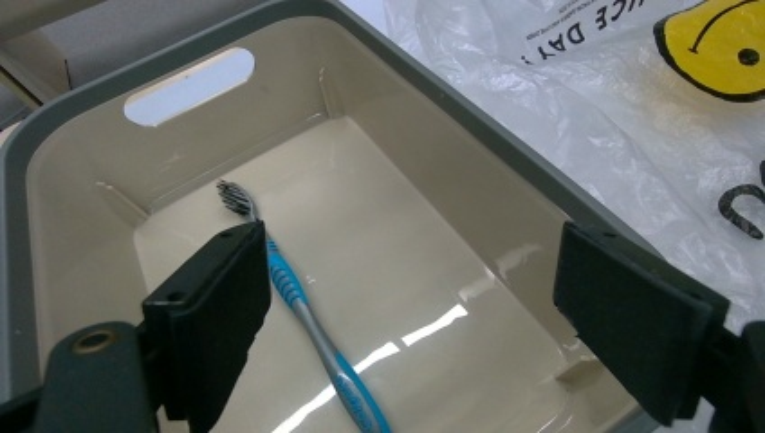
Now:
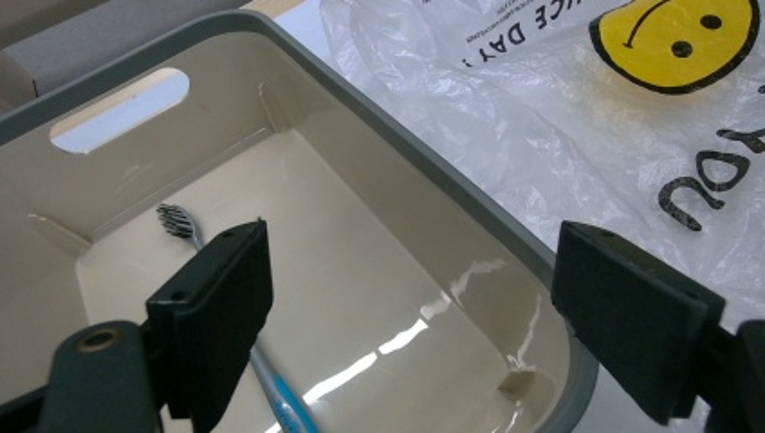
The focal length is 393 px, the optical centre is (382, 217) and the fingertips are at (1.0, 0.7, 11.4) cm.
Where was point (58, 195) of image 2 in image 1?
[124, 166]
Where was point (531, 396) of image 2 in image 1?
[590, 387]
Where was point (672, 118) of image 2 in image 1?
[736, 125]
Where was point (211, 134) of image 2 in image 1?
[270, 115]
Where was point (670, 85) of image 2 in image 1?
[735, 92]
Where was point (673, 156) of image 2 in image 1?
[737, 163]
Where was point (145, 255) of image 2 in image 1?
[199, 229]
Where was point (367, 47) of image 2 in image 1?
[429, 39]
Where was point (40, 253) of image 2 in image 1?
[105, 220]
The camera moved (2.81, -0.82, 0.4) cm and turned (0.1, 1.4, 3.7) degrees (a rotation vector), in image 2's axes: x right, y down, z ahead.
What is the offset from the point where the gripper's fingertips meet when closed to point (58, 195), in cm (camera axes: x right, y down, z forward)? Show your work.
Same point in image 1: (124, 166)
Lens distortion: small
With the camera's turn undone = (124, 166) rotated by (-0.1, -1.4, -3.7) degrees = (107, 183)
Disparity in x = 107 - 58 = 49 px
Pixels from centre = 107 - 382 = -275 px
Depth = (focal length * move right - pixels from centre * move ahead) / disparity = (393 * 2.81 - (-275) * 0.4) / 49 = (1104.33 - (-110)) / 49 = 1214.33 / 49 = 24.8 cm
Right of the camera ~ -20.7 cm
Down from the camera ~ -1.4 cm
From the fingertips = (right, down, depth) - fingertips = (-20.7, -1.4, 24.8) - (1.0, 0.7, 11.4) = (-21.7, -2.1, 13.4) cm
Between the fingers? no
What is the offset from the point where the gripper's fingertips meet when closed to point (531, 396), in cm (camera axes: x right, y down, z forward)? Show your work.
Same point in image 1: (590, 387)
Lens distortion: small
With the camera's turn undone = (590, 387) rotated by (-0.1, -1.4, -3.7) degrees = (588, 372)
Disparity in x = 588 - 531 = 57 px
Pixels from centre = 588 - 382 = 206 px
Depth = (focal length * move right - pixels from centre * move ahead) / disparity = (393 * 2.81 - 206 * 0.4) / 57 = (1104.33 - 82.4) / 57 = 1021.93 / 57 = 17.9 cm
Right of the camera = (x - centre x) * depth / focal length = (531 - 382) * 17.9 / 393 = 6.8 cm
Down from the camera = (y - centre y) * depth / focal length = (396 - 217) * 17.9 / 393 = 8.2 cm
From the fingertips = (right, down, depth) - fingertips = (6.8, 8.2, 17.9) - (1.0, 0.7, 11.4) = (5.8, 7.5, 6.5) cm
Between the fingers? no
